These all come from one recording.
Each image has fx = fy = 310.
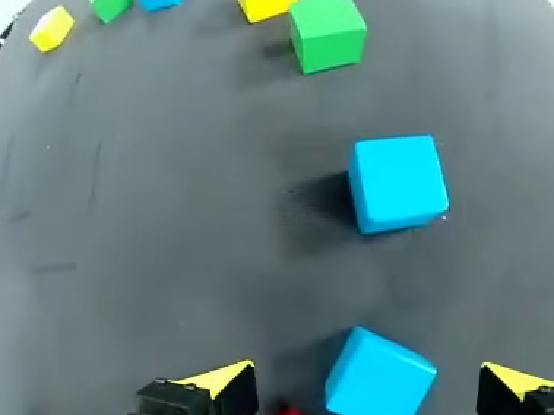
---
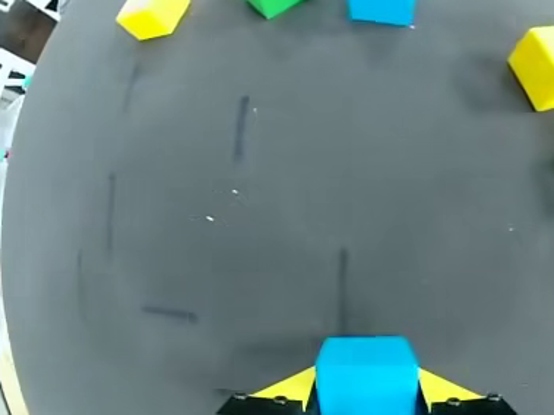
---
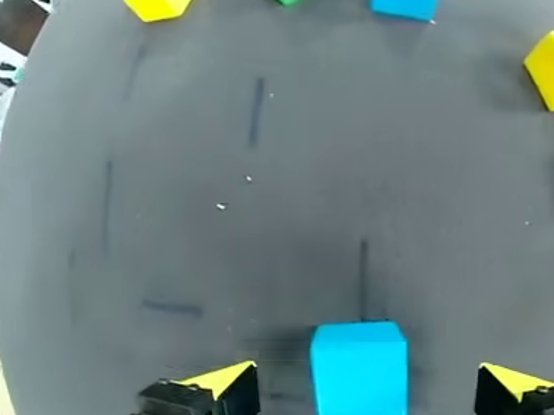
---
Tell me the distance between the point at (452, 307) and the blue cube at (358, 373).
approximately 5.1cm
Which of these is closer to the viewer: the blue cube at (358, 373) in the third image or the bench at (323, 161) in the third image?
the blue cube
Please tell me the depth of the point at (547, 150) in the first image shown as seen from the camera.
approximately 12.3cm
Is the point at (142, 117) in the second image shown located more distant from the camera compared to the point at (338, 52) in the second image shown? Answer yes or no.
yes
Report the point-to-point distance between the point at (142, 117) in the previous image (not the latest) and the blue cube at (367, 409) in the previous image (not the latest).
approximately 17.8cm
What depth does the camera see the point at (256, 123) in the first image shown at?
approximately 14.7cm
